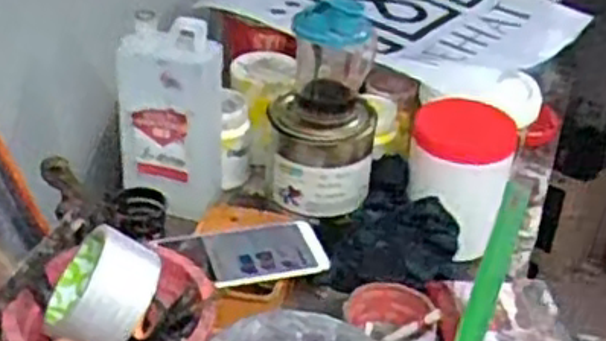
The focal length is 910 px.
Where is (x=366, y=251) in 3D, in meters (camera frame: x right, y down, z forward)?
(0.062, 0.080, 0.890)

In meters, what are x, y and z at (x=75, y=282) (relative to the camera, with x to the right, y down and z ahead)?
(-0.179, 0.088, 0.708)

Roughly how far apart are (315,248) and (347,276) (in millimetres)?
64

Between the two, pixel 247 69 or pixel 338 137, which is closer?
pixel 338 137

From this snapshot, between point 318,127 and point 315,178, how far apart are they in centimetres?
5.7

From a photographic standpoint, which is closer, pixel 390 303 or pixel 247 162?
pixel 390 303

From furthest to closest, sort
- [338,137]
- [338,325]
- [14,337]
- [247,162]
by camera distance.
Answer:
[247,162]
[338,137]
[338,325]
[14,337]

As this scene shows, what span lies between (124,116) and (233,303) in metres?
0.257

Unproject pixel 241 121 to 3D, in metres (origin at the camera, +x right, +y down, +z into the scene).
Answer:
(-0.068, -0.055, 0.999)

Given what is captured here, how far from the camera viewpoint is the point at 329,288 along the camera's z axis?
2.930ft

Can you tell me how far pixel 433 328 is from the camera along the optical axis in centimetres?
78.1

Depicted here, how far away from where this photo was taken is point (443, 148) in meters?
0.906

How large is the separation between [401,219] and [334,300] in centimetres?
10.4

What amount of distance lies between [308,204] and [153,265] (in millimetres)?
286

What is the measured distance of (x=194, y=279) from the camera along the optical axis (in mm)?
703

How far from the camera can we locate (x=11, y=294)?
656 mm

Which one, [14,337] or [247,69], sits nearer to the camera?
[14,337]

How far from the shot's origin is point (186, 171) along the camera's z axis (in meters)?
0.951

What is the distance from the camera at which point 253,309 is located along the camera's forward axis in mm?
793

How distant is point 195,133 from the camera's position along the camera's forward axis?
92.2 cm

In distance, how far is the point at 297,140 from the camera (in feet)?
2.901

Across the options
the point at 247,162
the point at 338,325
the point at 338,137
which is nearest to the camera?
the point at 338,325

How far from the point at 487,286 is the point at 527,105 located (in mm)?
416
